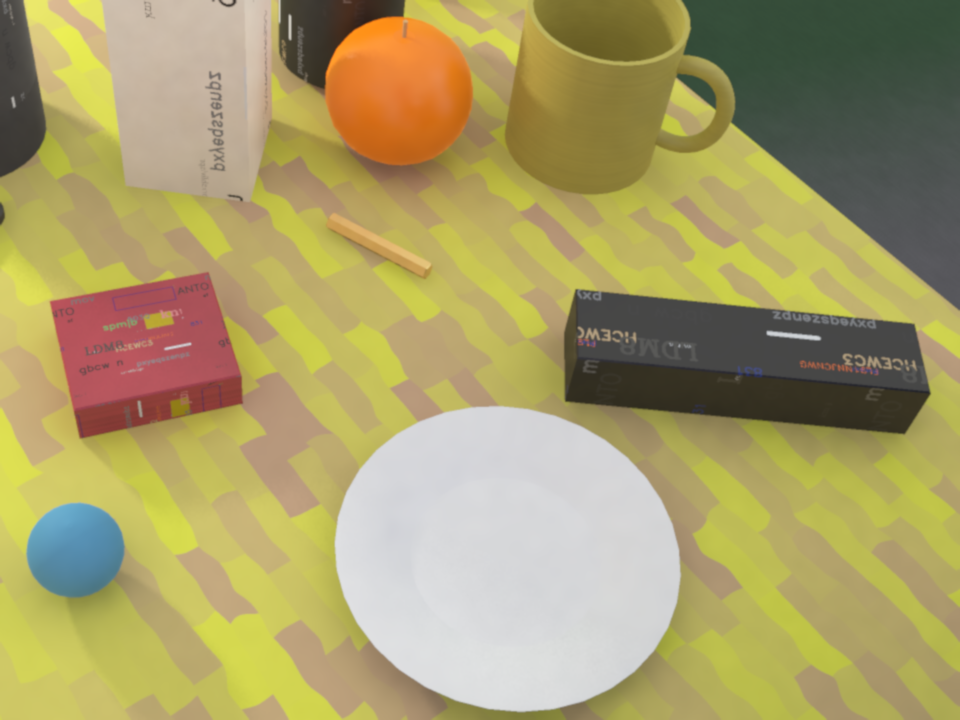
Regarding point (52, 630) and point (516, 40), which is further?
point (516, 40)

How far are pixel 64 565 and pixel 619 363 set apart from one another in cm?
27.0

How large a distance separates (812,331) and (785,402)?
0.129 feet

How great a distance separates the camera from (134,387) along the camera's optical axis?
0.60m

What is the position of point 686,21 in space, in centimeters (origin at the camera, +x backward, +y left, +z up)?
(-71.3, -11.3, 18.5)

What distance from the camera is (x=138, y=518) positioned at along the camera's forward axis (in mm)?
589

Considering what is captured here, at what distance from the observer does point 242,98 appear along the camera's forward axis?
662mm

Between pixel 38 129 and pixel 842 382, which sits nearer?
pixel 842 382

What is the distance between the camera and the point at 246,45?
0.64 m

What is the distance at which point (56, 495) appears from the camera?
0.59 m

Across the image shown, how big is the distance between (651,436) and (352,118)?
0.772 ft

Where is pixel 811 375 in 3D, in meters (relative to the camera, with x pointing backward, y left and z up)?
(-0.641, -0.163, -0.008)

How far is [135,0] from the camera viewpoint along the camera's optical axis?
620mm

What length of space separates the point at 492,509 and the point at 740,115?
1698 millimetres

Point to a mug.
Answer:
(600, 102)

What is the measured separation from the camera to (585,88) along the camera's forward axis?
69.7 centimetres

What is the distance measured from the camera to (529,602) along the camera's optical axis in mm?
582
